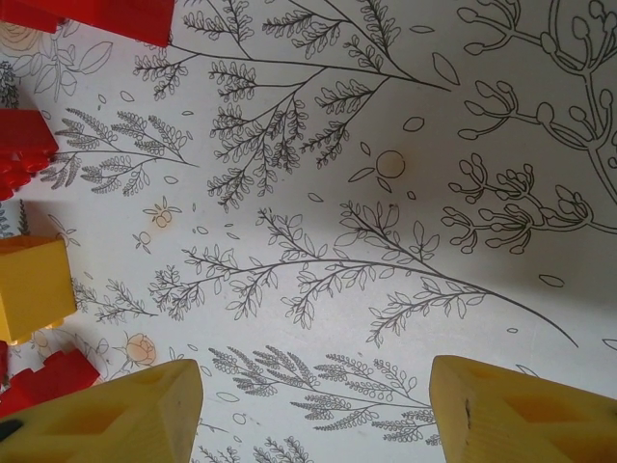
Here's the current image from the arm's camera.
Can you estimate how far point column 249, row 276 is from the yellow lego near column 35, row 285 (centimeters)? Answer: 10.3
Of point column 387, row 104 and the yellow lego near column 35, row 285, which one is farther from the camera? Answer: yellow lego near column 35, row 285
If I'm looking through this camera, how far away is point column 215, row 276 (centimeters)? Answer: 15.4
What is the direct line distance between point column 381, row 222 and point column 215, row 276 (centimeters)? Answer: 7.2
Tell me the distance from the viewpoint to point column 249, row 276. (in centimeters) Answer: 14.8
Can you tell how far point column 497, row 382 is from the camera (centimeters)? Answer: 7.5
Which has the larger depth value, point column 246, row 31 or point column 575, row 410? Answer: point column 246, row 31
